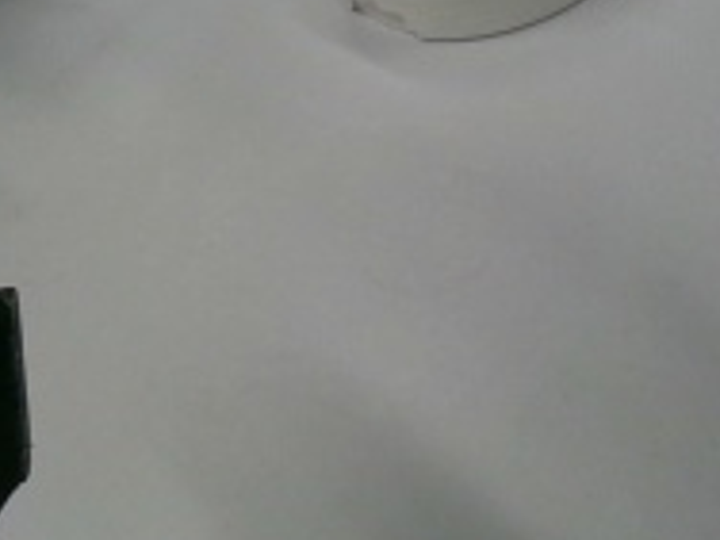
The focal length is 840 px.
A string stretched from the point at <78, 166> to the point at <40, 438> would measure 9.5 cm.
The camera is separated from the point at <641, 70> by 22.2 cm.
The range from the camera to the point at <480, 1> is 23.2 cm.
